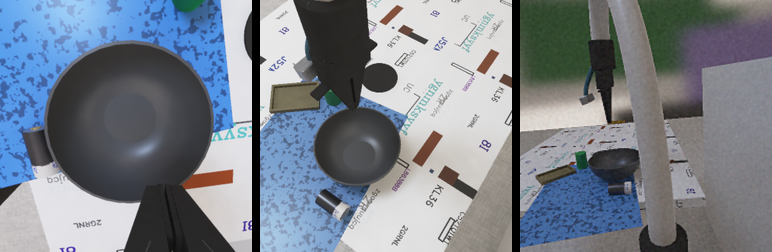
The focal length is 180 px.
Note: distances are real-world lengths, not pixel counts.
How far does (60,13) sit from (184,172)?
235mm

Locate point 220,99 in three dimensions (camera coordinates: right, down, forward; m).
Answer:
(0.131, -0.037, 0.243)

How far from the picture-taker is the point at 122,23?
0.219 metres

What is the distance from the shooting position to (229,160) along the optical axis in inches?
10.58

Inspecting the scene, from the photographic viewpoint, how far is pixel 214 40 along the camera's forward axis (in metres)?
0.223

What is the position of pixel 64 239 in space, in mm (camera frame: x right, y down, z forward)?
(-99, 184, 305)

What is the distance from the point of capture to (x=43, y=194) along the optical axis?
282 millimetres

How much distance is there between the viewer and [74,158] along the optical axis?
224mm

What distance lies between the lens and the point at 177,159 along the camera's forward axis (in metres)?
0.231

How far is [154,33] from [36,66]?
150 mm

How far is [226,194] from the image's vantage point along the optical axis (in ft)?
0.934

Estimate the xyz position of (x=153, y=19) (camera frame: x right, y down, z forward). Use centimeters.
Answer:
(3.4, -12.8, 21.8)

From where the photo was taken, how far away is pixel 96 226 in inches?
11.78

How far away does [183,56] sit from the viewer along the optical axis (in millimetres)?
229

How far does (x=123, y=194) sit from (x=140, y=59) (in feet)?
0.519
